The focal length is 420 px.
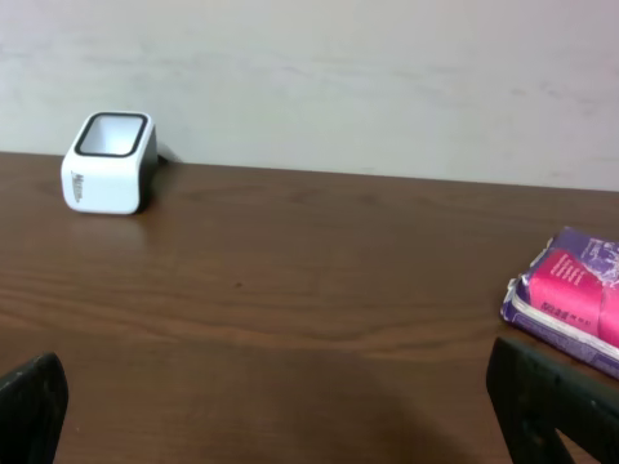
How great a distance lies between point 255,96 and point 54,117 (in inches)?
11.44

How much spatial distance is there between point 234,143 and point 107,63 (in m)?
0.196

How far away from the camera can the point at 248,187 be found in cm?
55.7

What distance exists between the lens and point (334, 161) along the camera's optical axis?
0.611m

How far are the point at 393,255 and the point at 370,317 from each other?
10.4cm

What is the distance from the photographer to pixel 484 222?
535 millimetres

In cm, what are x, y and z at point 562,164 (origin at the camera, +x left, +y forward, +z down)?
(-35.4, 62.3, -9.5)

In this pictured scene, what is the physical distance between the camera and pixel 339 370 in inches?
12.27

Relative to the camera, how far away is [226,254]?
16.55 inches

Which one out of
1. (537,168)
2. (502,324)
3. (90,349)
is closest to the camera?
(90,349)

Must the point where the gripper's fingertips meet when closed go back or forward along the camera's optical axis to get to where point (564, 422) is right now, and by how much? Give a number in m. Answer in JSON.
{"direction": "back", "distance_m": 0.019}

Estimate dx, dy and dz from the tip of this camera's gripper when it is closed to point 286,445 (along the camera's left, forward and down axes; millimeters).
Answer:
(4, 162, 96)

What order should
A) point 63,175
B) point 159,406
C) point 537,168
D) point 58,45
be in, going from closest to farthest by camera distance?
point 159,406
point 63,175
point 58,45
point 537,168

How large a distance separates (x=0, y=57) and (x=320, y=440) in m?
0.607

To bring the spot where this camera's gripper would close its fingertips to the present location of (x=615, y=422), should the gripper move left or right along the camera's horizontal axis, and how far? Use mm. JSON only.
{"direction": "right", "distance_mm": 54}

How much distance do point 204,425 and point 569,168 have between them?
606 mm

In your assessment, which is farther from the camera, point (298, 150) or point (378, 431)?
point (298, 150)

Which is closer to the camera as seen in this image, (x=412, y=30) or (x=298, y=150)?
(x=412, y=30)

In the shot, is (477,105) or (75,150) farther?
(477,105)

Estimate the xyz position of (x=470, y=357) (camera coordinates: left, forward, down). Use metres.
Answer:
(-0.123, 0.338, 0.098)

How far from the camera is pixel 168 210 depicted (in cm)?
48.6

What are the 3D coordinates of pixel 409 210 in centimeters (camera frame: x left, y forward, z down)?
(-12.4, 54.4, -2.7)

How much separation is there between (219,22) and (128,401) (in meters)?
0.441

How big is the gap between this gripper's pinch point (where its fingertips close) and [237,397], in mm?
205

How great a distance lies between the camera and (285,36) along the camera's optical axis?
516 mm

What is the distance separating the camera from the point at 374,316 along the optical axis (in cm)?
36.6

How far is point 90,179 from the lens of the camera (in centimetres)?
43.1
